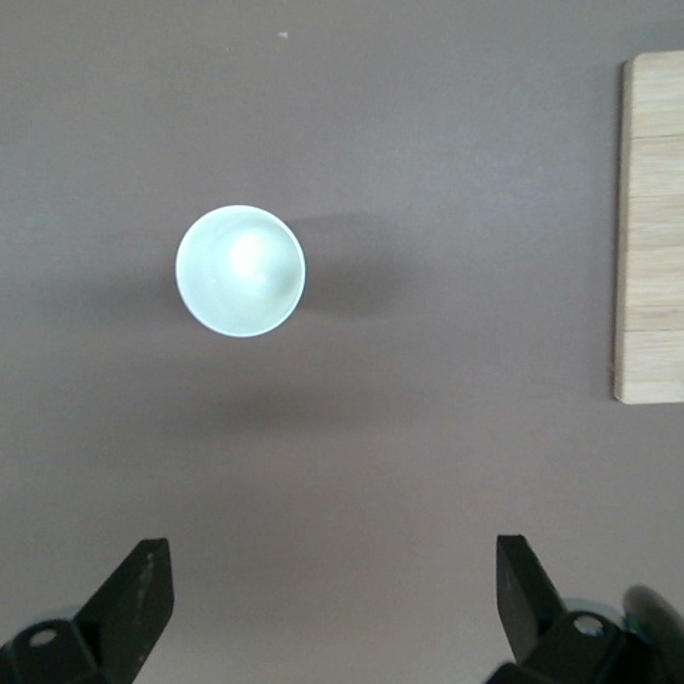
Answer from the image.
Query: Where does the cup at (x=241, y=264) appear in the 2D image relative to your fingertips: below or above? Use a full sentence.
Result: The cup at (x=241, y=264) appears above the fingertips in the 2D image.
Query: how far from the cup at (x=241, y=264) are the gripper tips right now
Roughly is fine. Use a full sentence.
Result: From the end effector fingertips to the cup at (x=241, y=264) it is 27 centimeters.
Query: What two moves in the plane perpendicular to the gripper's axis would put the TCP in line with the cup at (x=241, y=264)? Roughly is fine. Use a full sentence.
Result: To line the gripper up with the cup at (x=241, y=264) in its own frame, it should move 8 centimeters left and 9 centimeters up.
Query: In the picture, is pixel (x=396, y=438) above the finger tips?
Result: Yes.
